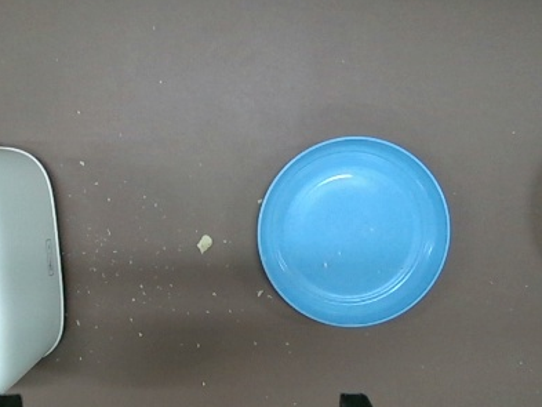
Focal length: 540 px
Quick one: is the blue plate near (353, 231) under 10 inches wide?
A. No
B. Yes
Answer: B
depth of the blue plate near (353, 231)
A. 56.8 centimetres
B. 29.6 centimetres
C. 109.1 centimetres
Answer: A
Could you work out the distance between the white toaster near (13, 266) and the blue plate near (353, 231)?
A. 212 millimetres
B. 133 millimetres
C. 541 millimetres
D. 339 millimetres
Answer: D
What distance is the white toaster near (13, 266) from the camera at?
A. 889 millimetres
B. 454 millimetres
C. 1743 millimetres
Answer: B
